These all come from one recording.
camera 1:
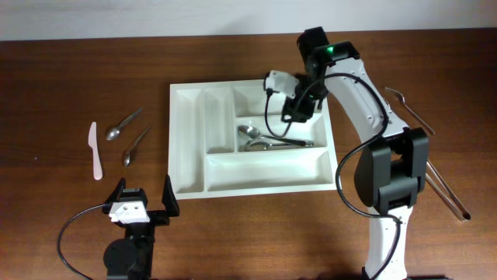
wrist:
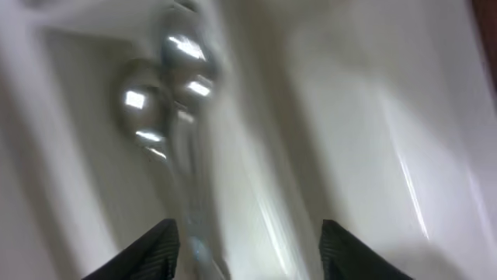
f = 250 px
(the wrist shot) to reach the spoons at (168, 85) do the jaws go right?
No
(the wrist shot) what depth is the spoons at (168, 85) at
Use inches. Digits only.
7.1
